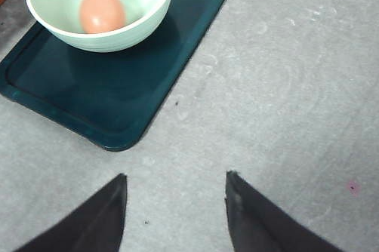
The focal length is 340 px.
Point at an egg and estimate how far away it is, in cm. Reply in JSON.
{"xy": [102, 10], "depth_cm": 30.6}
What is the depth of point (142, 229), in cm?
26.6
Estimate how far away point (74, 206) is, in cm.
27.7
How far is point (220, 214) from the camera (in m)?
0.27
